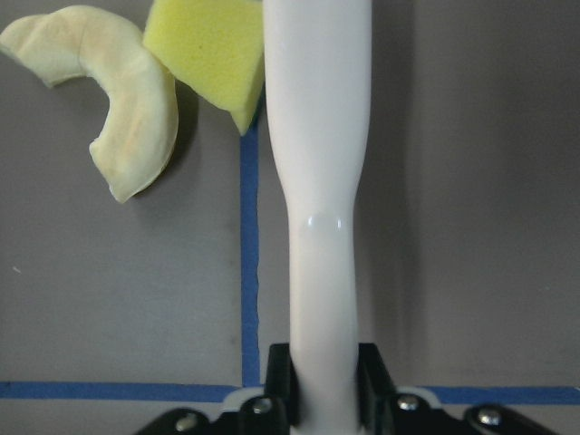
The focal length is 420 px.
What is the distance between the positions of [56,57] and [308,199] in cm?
15.1

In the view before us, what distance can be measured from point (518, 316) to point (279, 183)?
146 mm

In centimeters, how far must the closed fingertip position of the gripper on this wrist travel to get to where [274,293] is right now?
7.4

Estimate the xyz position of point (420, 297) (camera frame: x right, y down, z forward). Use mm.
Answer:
(69, 42, 225)

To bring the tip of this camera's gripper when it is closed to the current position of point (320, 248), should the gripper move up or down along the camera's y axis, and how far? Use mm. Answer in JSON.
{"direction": "up", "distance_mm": 47}

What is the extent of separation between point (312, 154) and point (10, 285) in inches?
7.78

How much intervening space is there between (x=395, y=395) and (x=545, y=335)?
14.9 centimetres

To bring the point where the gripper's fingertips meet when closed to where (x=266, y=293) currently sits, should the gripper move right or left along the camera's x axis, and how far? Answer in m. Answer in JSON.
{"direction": "left", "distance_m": 0.025}

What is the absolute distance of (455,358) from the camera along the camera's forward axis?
8.89 inches

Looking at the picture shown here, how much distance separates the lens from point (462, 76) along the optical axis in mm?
219

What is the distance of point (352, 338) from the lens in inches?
5.68

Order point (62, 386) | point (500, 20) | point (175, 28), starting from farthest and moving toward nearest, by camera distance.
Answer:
point (62, 386) > point (500, 20) > point (175, 28)

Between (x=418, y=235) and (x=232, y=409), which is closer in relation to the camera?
(x=232, y=409)

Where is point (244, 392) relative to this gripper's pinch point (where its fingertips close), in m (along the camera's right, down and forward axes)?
(-0.037, 0.035, 0.064)

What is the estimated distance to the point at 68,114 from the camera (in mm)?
230

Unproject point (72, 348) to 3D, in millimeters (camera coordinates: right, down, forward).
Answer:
(-123, 73, 236)

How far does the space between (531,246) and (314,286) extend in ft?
0.465

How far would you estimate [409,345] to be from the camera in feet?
0.744

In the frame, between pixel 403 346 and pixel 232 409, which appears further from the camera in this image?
pixel 403 346

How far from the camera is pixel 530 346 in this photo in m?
0.223

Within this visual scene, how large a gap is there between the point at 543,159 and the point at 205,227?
0.597ft

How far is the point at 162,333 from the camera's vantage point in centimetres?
23.3

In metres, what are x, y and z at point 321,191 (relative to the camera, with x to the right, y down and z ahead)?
(0.011, -0.010, 0.149)

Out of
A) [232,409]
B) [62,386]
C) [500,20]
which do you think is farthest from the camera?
[62,386]

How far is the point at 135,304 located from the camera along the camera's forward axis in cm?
23.3

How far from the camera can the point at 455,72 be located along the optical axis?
0.219 meters

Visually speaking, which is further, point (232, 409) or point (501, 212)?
point (501, 212)
